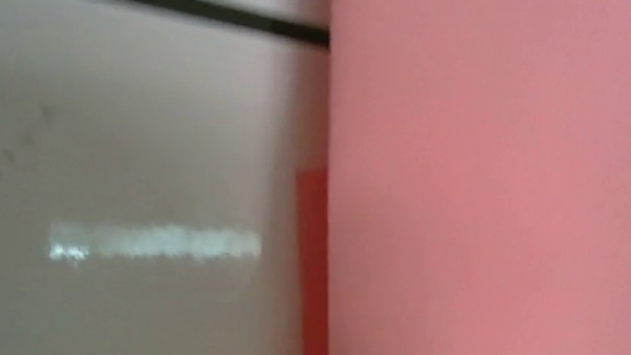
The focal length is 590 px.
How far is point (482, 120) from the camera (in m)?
0.107
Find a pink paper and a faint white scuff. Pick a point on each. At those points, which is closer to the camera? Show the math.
Pink paper: pixel (540, 299), depth ~ 11.3 cm
Faint white scuff: pixel (73, 242), depth ~ 8.4 cm
Compare the depths: 8.4 < 11.3
Closer: faint white scuff
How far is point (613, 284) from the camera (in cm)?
12.4
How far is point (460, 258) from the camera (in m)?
0.105
